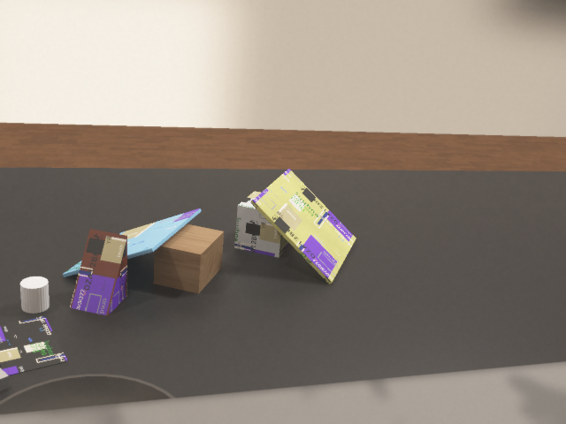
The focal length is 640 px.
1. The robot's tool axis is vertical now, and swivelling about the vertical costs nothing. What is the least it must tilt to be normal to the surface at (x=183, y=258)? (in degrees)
90
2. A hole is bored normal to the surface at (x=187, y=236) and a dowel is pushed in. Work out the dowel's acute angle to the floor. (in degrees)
90
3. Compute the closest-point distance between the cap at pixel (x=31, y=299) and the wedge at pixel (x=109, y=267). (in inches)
0.8
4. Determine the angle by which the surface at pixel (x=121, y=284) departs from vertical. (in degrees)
0
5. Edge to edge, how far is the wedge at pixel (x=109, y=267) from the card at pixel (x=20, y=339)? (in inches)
1.1
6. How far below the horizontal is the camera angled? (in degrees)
21
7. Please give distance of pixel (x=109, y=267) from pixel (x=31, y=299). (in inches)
3.2
